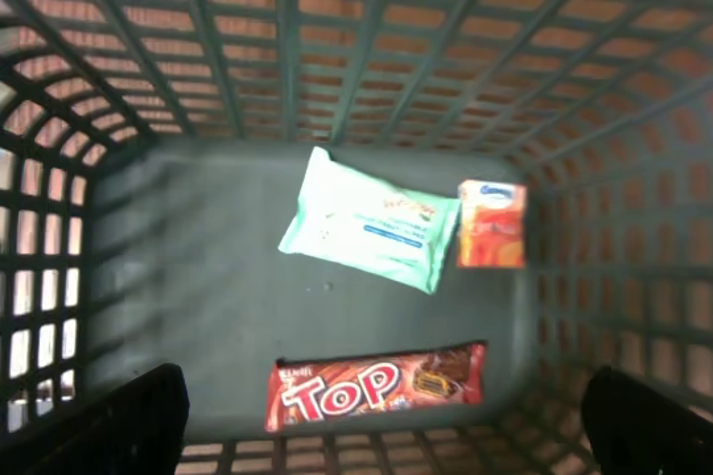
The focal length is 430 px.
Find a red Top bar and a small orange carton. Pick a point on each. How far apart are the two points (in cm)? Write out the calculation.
Red Top bar: pixel (379, 385), depth ≈ 33.9 cm
Small orange carton: pixel (491, 222), depth ≈ 36.1 cm
Gap in the image plane ≈ 16.1 cm
Depth gap = 36.1 - 33.9 = 2.2 cm
Distance = sqrt(gap in the image plane^2 + depth gap^2) = sqrt(16.1^2 + 2.2^2) = 16.2 cm
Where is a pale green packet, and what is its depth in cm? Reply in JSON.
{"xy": [374, 235], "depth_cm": 34.3}
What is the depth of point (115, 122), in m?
0.290
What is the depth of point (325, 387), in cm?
33.0
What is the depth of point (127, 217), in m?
0.324
